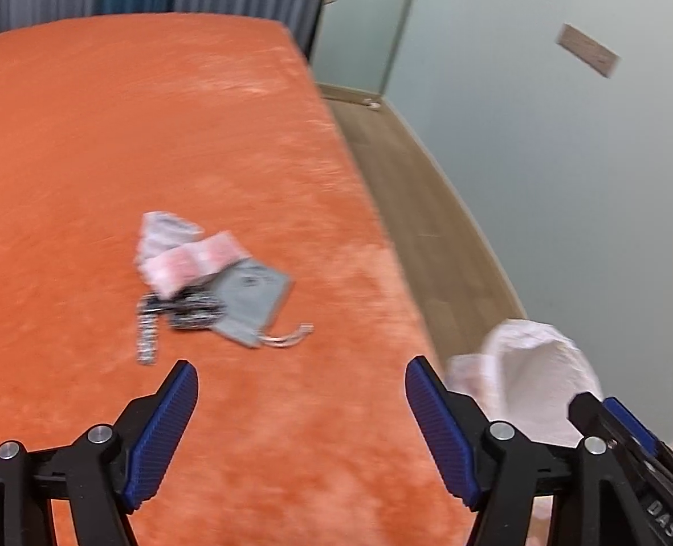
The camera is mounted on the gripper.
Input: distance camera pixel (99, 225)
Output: 13.6 in
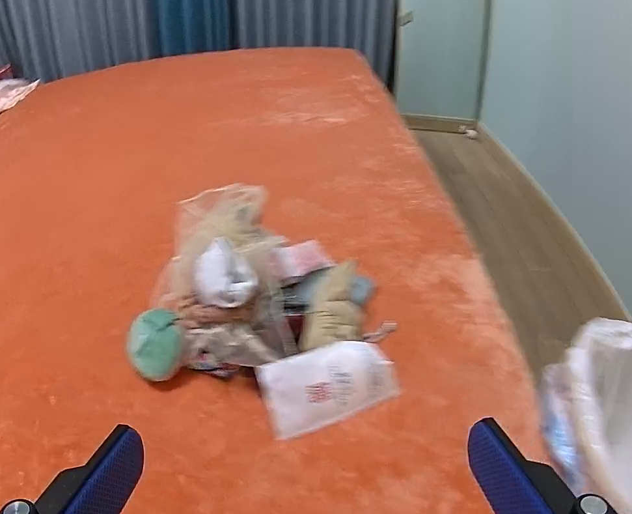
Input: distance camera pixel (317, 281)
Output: 17.4 in
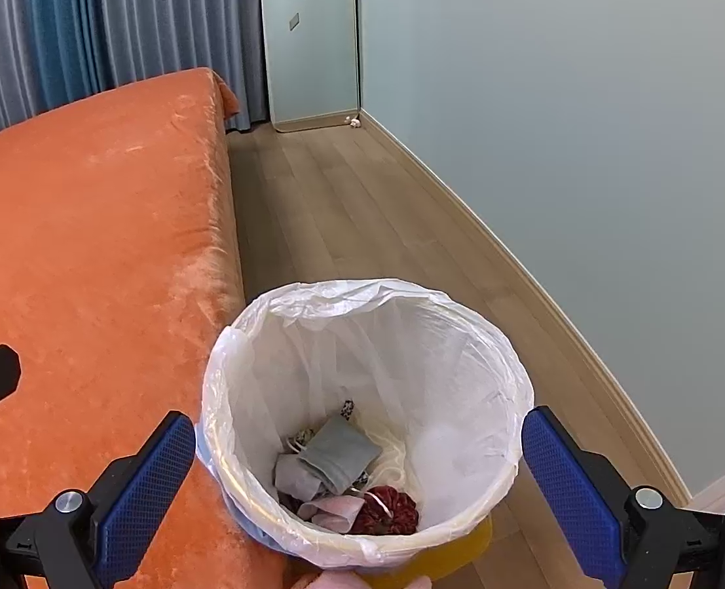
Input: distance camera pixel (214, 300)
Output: 17.7 in
